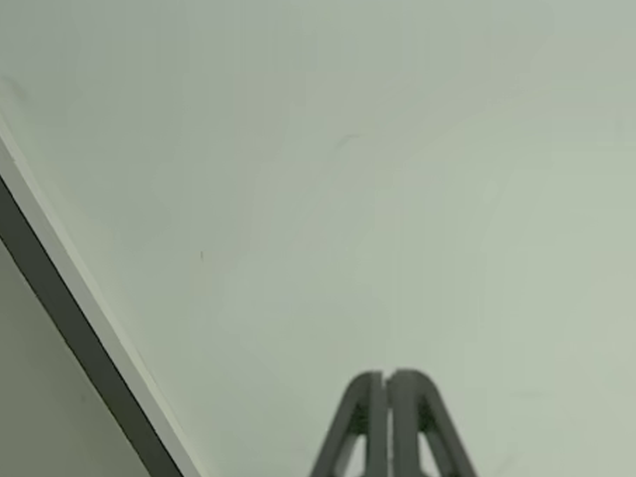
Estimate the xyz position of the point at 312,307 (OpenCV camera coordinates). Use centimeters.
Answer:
(-0.5, 7.4, 72.3)

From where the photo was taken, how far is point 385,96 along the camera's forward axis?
2.026 feet

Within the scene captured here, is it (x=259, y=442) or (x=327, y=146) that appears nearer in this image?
(x=327, y=146)

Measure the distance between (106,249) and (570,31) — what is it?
487 mm

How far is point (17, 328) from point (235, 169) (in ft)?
0.96

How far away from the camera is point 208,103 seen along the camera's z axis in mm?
645

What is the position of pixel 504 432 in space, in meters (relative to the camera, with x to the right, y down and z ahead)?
(0.216, 0.223, 0.755)

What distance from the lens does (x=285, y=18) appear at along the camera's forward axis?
0.60m

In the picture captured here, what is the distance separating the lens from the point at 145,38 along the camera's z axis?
0.63 m

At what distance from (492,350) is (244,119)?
341 mm

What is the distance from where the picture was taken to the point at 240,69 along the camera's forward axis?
62.7 cm

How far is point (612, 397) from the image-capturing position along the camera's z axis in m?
0.71

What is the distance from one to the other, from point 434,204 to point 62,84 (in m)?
0.35

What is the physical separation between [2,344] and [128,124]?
0.855 feet

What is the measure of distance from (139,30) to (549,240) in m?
0.41

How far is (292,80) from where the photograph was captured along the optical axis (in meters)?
0.62

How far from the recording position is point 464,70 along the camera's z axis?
59.8 centimetres

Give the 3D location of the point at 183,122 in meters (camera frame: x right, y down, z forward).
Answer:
(-0.121, -0.104, 0.657)

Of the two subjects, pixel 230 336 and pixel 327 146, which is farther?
pixel 230 336

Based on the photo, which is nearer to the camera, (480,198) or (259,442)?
(480,198)

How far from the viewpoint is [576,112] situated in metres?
0.60
